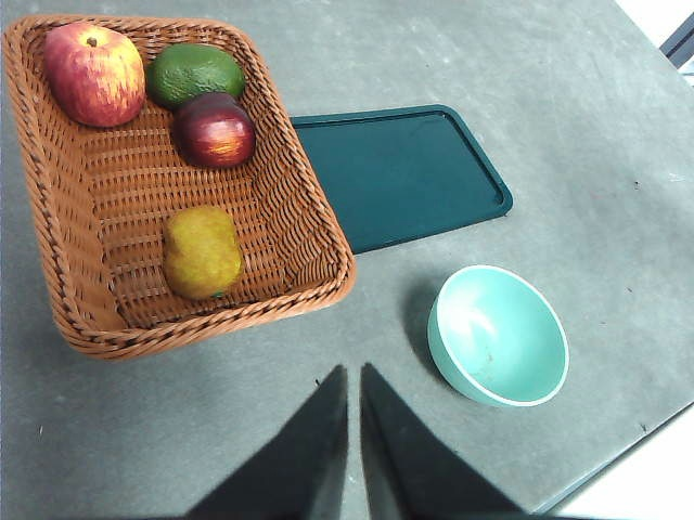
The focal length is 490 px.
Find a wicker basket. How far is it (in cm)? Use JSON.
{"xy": [315, 217], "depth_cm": 38.5}
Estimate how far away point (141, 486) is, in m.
0.306
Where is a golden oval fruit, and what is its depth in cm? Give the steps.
Location: (203, 251)
Edge pixels: (191, 208), (210, 297)
Apparent span = √((210 − 191)² + (297 − 208)²) = 91 px
True span ≈ 6.4 cm
Depth = focal length × true span ÷ apparent span = 490 × 6.4 ÷ 91 = 34.5 cm
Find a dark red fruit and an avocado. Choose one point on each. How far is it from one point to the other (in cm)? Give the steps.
Dark red fruit: pixel (217, 128), depth ≈ 38.9 cm
Avocado: pixel (193, 73), depth ≈ 41.2 cm
Gap in the image plane ≈ 5.8 cm
Depth gap = 41.2 − 38.9 = 2.3 cm
Distance = √(gap in the image plane² + depth gap²) = √(5.8² + 2.3²) = 6.2 cm
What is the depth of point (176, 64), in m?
0.412
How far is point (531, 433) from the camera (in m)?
0.425
